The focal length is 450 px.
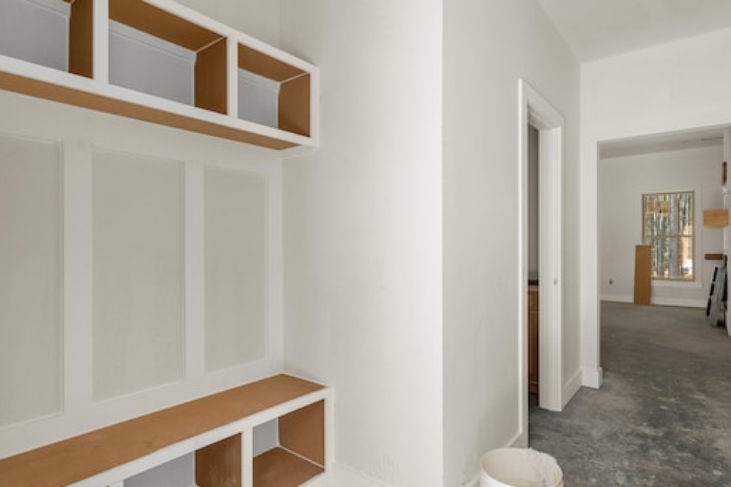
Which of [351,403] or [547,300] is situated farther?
[547,300]

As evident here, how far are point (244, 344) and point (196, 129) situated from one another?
1094 millimetres

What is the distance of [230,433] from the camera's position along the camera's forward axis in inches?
70.5

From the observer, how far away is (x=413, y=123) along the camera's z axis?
1905mm

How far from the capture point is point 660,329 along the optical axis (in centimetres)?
592

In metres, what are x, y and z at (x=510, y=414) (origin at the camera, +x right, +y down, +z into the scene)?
(0.80, 0.95, 2.42)

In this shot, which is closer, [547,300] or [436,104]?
[436,104]

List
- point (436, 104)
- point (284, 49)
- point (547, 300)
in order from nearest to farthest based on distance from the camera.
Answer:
point (436, 104) < point (284, 49) < point (547, 300)

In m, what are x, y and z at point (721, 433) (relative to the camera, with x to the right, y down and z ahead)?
(2.29, 1.22, 2.77)

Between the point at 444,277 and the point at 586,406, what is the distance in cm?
222

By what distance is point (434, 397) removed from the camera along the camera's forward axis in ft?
6.01

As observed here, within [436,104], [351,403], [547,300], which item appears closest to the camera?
[436,104]

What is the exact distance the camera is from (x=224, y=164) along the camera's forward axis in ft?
7.42

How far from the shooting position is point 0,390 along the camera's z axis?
1593 millimetres

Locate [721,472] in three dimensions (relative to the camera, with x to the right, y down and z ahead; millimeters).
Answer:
(1912, 1226, 2309)

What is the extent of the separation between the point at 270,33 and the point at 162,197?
45.2 inches

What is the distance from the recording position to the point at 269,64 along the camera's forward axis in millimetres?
2231

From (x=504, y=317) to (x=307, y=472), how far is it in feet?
4.18

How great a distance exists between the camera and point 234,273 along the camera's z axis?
230 cm

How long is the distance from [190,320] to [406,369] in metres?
1.03

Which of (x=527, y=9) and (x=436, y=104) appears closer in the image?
(x=436, y=104)

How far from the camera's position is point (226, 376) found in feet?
7.35

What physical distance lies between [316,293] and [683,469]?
2.20 m
